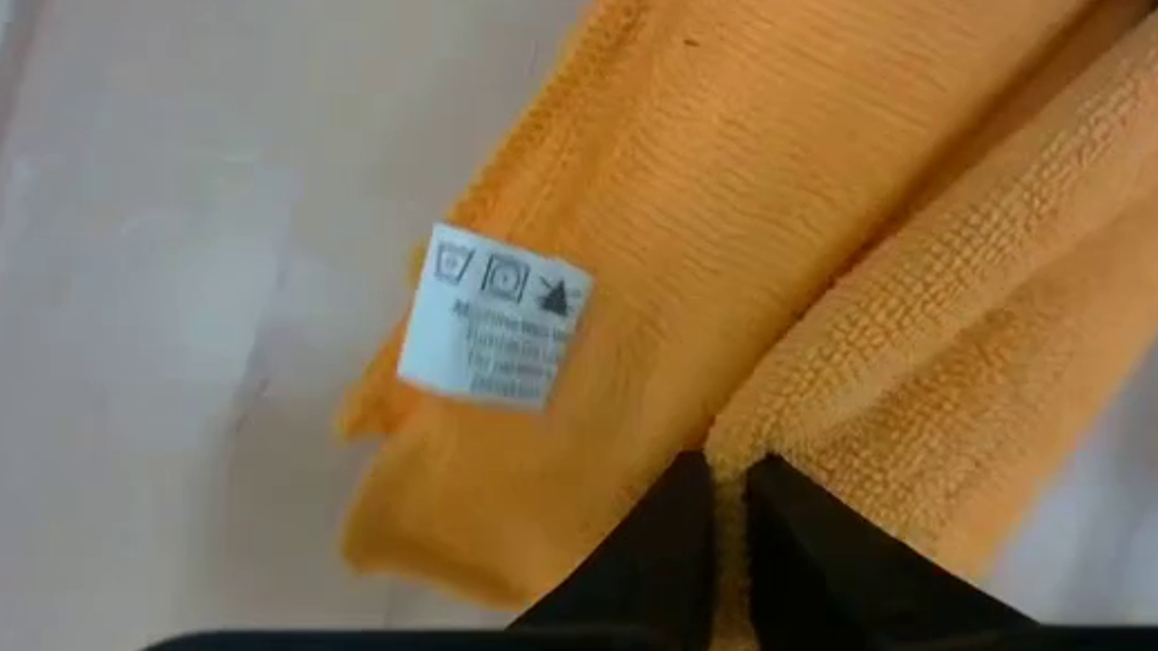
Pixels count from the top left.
The towel at <927, 393> — depth? Round it.
Answer:
0.12m
What's the z-distance of the small white tag from the camera? Round it.
Answer:
0.11m
